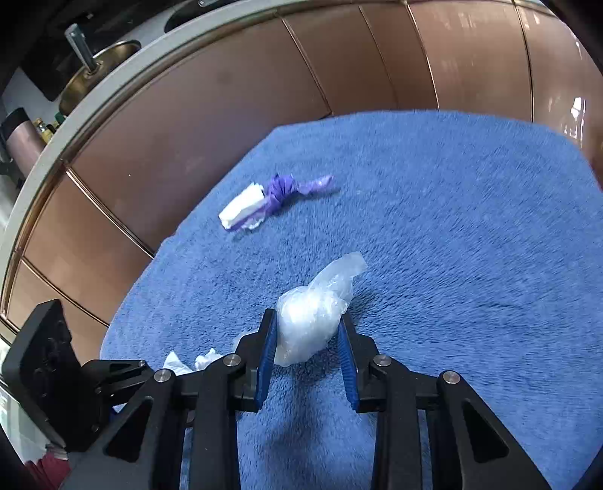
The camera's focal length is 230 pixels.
The depth of the point at (253, 160) is 40 centimetres.
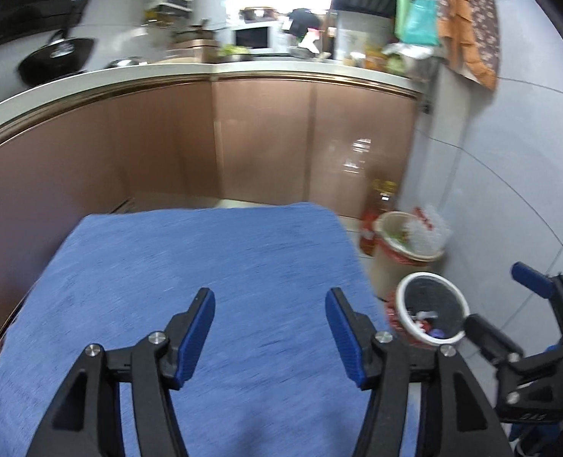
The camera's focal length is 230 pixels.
The depth of the point at (345, 332) is 8 centimetres.
